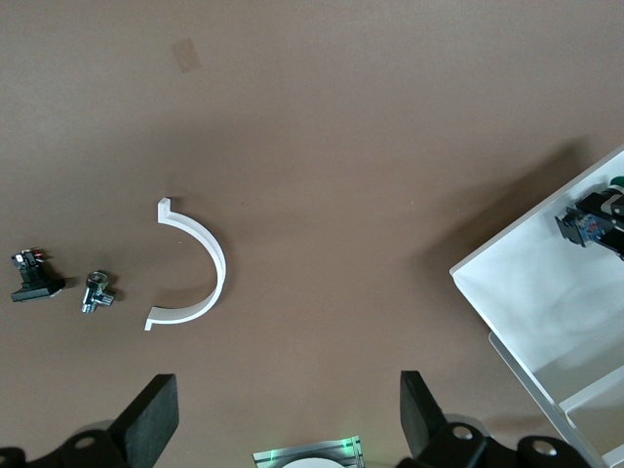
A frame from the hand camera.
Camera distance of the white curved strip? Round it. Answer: 49 cm
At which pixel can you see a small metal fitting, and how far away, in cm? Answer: 98,292, 50 cm
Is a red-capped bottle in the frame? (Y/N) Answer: N
